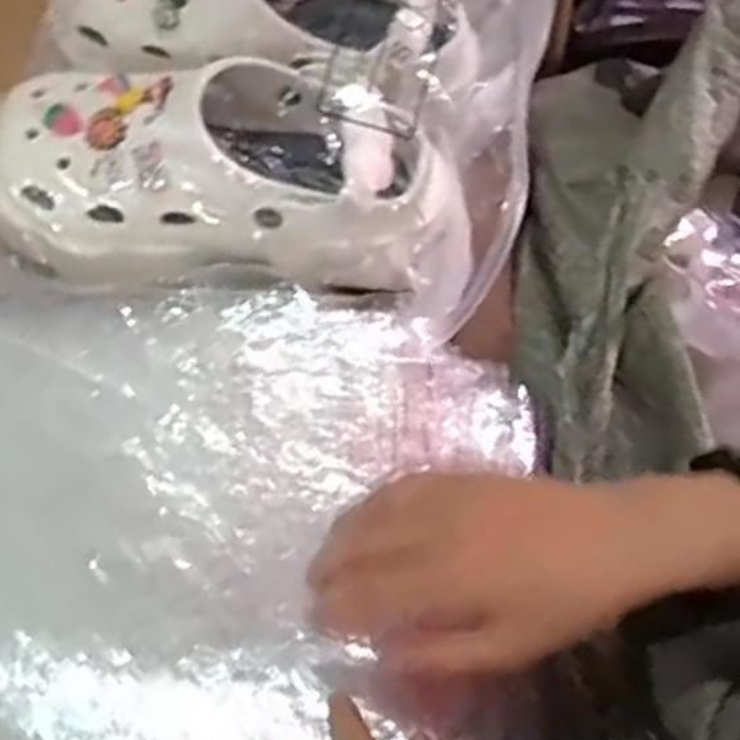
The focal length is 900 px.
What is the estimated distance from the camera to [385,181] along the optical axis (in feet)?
1.539

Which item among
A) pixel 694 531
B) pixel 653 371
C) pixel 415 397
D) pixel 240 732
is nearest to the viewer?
pixel 694 531

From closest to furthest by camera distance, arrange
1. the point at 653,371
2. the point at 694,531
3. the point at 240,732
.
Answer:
the point at 694,531
the point at 240,732
the point at 653,371

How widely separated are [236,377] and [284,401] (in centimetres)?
2.8

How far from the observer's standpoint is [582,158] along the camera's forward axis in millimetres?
740

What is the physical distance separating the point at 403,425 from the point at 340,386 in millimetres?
38

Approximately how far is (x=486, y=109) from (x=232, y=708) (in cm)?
37.2

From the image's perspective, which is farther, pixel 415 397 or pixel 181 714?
pixel 415 397

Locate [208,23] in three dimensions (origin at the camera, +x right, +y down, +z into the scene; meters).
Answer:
(-0.093, -0.200, 0.514)

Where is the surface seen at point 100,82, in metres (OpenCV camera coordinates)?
(-0.151, -0.161, 0.505)

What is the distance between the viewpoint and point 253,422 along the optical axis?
457 millimetres

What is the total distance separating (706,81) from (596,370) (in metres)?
0.205

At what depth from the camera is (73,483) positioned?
0.453 meters

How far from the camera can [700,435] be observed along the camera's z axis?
0.498 metres

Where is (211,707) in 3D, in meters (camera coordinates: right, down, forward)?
(-0.072, 0.153, 0.424)

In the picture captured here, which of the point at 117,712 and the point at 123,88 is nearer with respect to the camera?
the point at 117,712

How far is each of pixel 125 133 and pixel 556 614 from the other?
33.2 centimetres

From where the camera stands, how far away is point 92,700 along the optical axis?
1.393ft

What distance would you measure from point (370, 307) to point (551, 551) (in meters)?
0.179

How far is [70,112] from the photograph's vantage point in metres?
0.496

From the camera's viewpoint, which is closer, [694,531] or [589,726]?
[694,531]

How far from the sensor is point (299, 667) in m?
0.430

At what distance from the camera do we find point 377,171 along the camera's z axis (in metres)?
0.465
